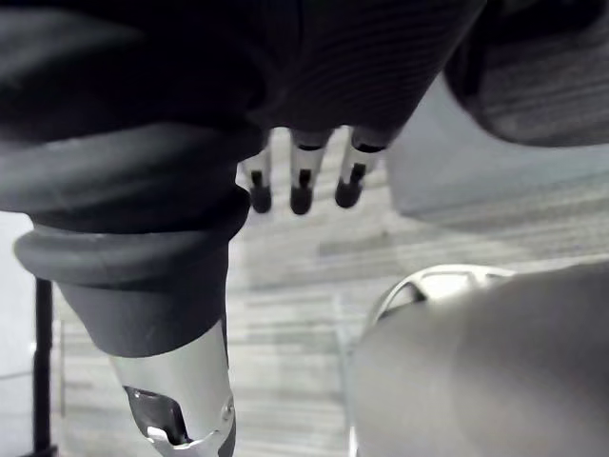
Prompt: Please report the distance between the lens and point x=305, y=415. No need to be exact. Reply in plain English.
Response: Measured from the camera, point x=305, y=415 is 605 millimeters away.

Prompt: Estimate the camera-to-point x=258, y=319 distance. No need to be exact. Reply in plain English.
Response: The range from the camera to point x=258, y=319 is 672 millimeters.

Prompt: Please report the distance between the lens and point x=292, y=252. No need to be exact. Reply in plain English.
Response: Point x=292, y=252 appears at a camera distance of 652 millimeters.

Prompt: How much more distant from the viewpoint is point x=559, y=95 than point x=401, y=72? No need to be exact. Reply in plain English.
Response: The extra depth of point x=559, y=95 over point x=401, y=72 is 93 millimeters.

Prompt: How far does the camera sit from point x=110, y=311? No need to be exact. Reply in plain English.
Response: The estimated depth of point x=110, y=311 from the camera is 57 millimeters.

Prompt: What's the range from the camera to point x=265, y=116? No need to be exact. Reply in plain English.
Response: In this image, the depth of point x=265, y=116 is roughly 64 millimeters.

